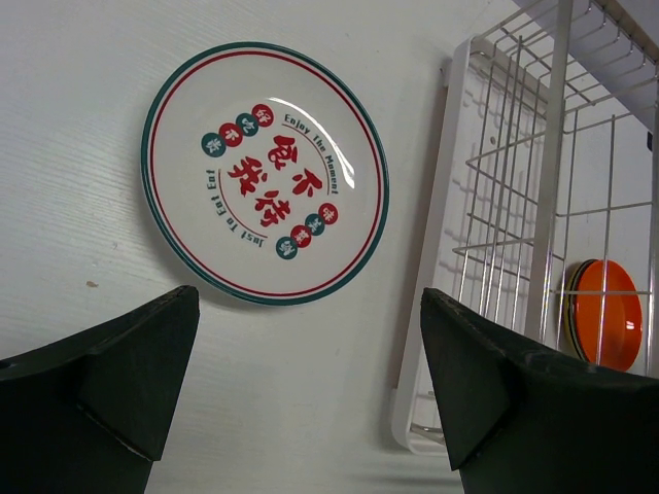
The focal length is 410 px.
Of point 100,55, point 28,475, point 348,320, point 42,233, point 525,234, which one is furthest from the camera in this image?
point 525,234

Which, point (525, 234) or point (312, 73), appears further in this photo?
point (525, 234)

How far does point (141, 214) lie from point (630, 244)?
706 mm

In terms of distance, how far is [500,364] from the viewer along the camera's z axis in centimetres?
8.1

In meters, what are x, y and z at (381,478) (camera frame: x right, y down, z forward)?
(0.054, 0.207, 0.365)

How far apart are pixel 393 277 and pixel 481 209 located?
0.453ft

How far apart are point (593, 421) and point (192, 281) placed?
0.913ft

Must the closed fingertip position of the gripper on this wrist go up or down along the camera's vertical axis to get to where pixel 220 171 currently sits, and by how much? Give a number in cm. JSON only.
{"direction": "up", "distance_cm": 7.6}

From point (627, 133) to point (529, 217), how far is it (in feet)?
1.141

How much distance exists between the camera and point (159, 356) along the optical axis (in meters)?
0.115

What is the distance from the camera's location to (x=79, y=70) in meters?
0.274

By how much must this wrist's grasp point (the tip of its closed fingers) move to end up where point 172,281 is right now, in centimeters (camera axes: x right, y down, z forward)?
(-10.3, 0.5, 14.2)

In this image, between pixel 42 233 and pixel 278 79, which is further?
pixel 278 79

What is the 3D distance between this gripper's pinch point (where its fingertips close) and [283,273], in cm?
16.3

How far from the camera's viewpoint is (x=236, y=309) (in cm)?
31.3

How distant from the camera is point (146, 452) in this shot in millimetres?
107

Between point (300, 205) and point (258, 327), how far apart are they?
0.339 ft

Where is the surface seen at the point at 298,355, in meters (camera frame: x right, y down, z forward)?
(-0.019, 0.087, 0.335)

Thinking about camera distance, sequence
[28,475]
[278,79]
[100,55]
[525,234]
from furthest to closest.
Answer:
1. [525,234]
2. [278,79]
3. [100,55]
4. [28,475]

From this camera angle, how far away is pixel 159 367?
0.115 meters

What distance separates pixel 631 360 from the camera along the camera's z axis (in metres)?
0.541

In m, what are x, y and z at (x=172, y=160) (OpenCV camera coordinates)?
(-0.103, -0.063, 0.278)

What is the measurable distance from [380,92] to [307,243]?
0.607ft

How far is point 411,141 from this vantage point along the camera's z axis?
0.419m

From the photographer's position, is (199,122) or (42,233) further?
(199,122)

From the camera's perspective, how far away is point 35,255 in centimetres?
25.3

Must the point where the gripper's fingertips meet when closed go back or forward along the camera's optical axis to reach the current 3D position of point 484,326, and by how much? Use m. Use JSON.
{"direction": "back", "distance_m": 0.048}
